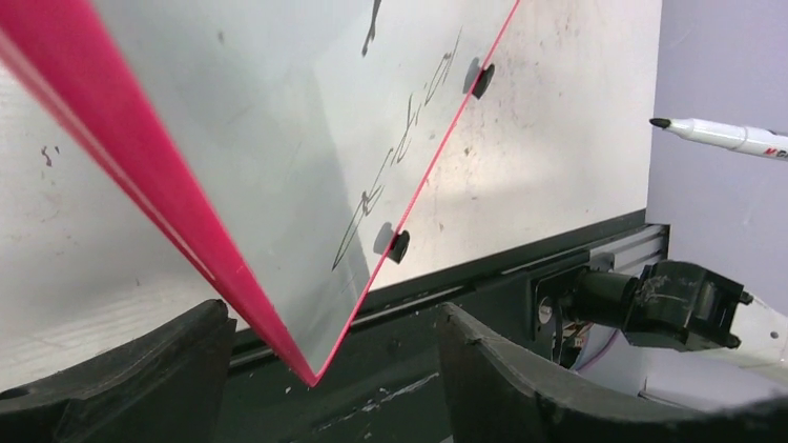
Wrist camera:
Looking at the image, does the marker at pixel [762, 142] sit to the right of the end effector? Yep.
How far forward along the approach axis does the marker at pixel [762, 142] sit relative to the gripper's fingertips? 2.5 in.
